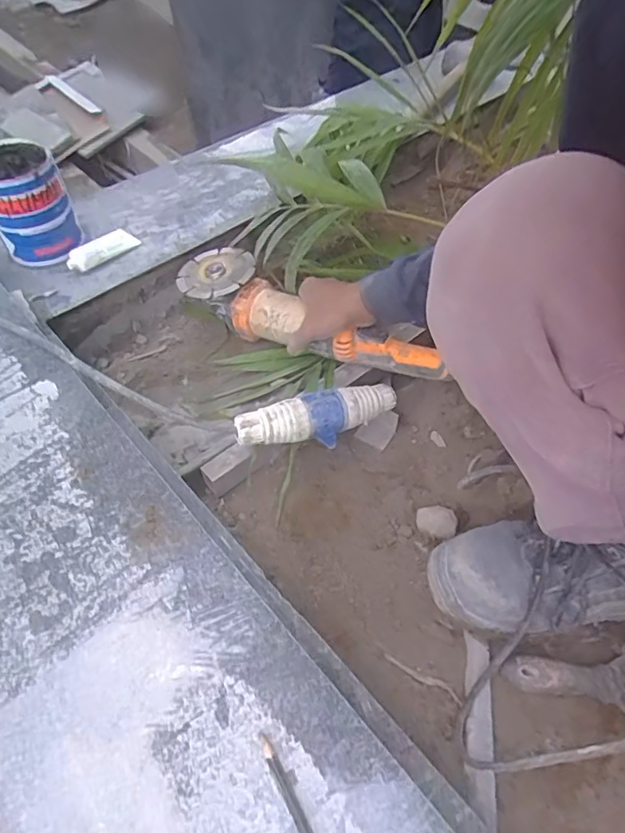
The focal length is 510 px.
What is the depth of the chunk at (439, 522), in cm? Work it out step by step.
Edge pixels: (415, 522), (458, 522)
Physical span ≈ 4.9 cm
Span in the image = 458 − 415 = 43 px
Distance = focal length × physical span ÷ span in the image = 510 × 4.9 ÷ 43 = 58.1 cm
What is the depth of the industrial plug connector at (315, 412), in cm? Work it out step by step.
Edge pixels: (236, 435), (396, 405)
Physical span ≈ 18.5 cm
Span in the image = √((396 − 236)² + (435 − 405)²) = 163 px
Distance = focal length × physical span ÷ span in the image = 510 × 18.5 ÷ 163 = 57.9 cm
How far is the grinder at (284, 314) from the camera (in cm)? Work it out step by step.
Edge pixels: (196, 255), (439, 380)
Physical span ≈ 35.3 cm
Span in the image = √((439 − 196)² + (380 − 255)²) = 273 px
Distance = focal length × physical span ÷ span in the image = 510 × 35.3 ÷ 273 = 65.9 cm
